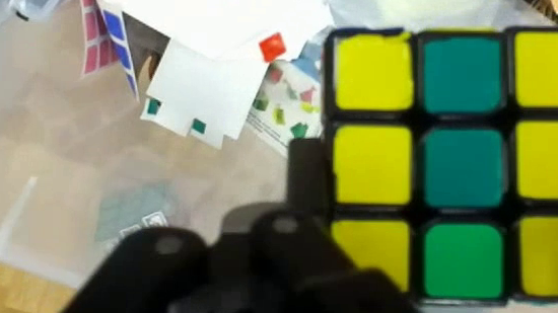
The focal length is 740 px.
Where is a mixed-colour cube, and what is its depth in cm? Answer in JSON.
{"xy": [458, 105], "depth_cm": 14.6}
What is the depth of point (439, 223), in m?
0.145
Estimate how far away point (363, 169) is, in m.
0.147
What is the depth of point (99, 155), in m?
0.390
